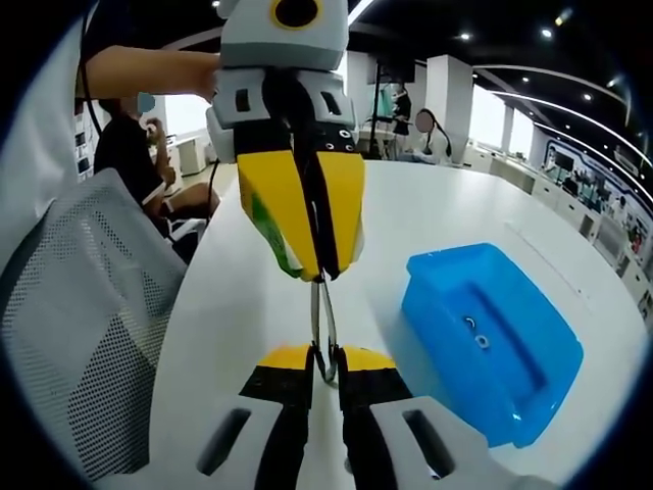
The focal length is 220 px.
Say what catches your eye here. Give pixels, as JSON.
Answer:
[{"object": "tweezers", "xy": [323, 317]}]

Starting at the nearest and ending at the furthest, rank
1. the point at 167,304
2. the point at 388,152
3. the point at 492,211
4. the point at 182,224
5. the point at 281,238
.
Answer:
1. the point at 281,238
2. the point at 167,304
3. the point at 492,211
4. the point at 182,224
5. the point at 388,152

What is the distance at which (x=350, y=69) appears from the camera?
114.06 inches

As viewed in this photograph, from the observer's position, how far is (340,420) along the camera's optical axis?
4.19 inches

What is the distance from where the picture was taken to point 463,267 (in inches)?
7.40

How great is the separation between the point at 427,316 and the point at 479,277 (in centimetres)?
10.8

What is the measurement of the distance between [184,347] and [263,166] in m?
0.162

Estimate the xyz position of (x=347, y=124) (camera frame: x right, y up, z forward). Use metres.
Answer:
(0.009, 0.062, 0.094)

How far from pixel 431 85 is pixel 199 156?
15.277 feet

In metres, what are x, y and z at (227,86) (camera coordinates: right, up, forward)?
(-0.054, 0.087, 0.080)

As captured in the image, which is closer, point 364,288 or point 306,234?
point 306,234

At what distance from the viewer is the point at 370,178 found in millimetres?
509

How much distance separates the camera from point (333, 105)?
9.6 cm

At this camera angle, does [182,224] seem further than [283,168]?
Yes

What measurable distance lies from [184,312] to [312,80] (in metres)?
0.217

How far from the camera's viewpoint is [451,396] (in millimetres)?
111

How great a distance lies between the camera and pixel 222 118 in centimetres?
7.3

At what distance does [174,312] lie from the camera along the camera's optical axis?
0.539ft
